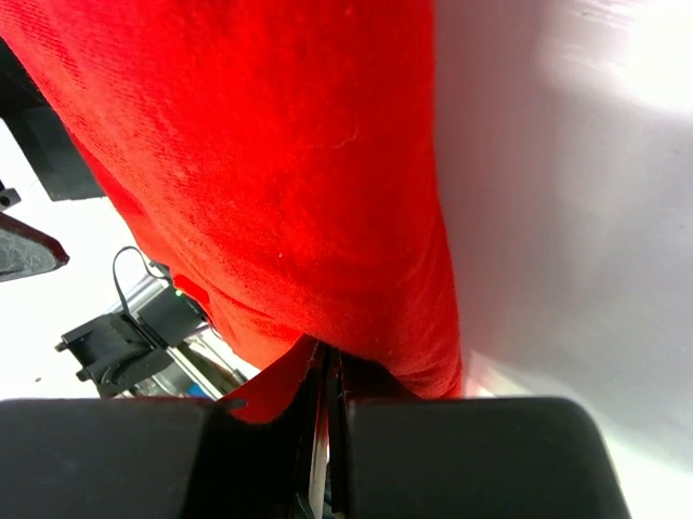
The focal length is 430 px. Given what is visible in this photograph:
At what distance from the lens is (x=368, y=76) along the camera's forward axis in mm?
75

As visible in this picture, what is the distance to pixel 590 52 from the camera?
0.053 metres

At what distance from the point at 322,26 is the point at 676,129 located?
53 mm

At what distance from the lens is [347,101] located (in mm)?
78

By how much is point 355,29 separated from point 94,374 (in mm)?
477

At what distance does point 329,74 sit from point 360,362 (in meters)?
0.060

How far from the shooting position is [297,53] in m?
0.074

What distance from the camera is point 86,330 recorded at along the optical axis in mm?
466

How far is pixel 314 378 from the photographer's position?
3.46 inches

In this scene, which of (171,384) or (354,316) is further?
(171,384)

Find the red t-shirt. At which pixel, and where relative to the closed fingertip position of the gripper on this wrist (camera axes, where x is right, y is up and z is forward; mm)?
(271,162), offset (-12, 41, -56)

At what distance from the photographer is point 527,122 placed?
0.214 feet

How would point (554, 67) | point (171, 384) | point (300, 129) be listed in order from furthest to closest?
point (171, 384) → point (300, 129) → point (554, 67)

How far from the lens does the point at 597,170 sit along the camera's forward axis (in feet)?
0.203

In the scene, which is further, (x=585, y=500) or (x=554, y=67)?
(x=554, y=67)

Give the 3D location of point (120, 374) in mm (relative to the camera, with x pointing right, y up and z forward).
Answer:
(-246, -121, 458)

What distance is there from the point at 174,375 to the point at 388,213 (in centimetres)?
263.6

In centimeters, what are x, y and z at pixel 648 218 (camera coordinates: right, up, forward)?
(4.3, 0.6, 6.1)
